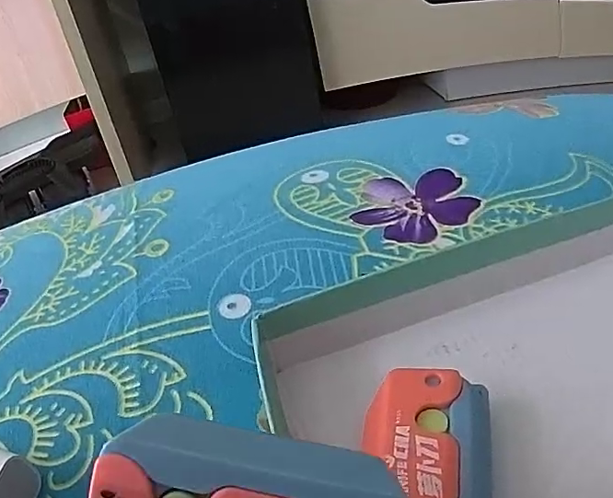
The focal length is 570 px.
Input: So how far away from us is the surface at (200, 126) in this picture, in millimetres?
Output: ~1212 millimetres
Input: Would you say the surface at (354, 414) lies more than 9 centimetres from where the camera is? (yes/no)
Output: yes
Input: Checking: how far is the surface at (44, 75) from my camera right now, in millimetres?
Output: ~1210 millimetres
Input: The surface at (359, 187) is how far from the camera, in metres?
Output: ~0.306 metres
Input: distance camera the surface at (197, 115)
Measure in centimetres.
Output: ~120.0 centimetres
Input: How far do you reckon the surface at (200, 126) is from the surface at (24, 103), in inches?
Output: ~18.0 inches
